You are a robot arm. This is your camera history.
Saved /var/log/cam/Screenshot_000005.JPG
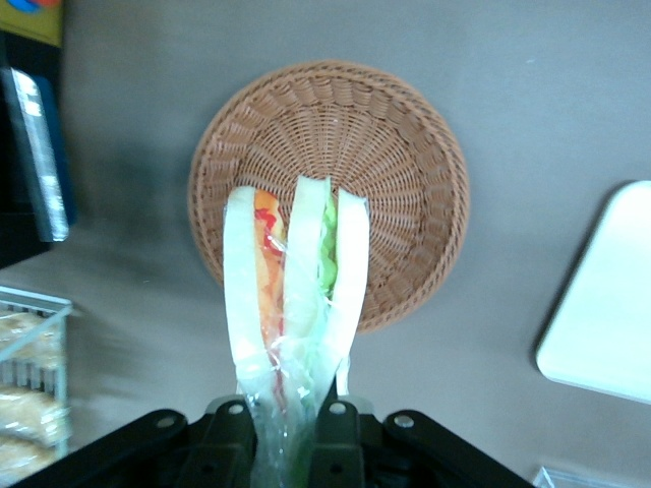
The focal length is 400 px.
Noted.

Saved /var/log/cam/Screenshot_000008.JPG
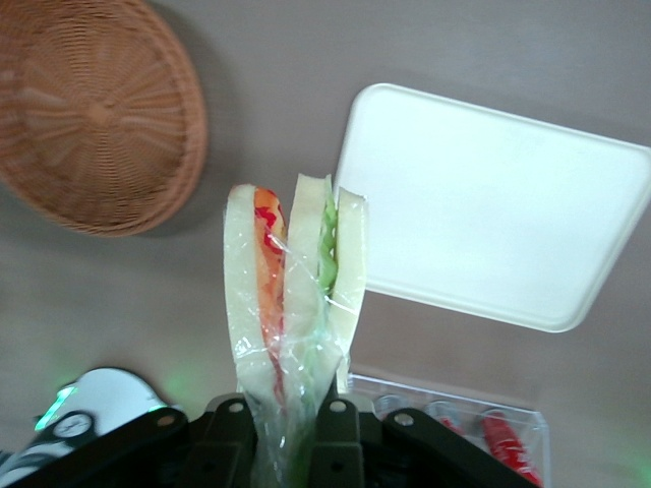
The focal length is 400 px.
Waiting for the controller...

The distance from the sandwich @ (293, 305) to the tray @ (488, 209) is 441 millimetres.
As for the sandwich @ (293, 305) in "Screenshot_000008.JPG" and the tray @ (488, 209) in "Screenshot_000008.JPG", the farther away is the tray.
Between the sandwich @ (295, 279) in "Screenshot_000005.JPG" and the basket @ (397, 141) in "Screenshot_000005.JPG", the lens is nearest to the sandwich.
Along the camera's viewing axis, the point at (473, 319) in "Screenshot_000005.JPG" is 503 millimetres out.
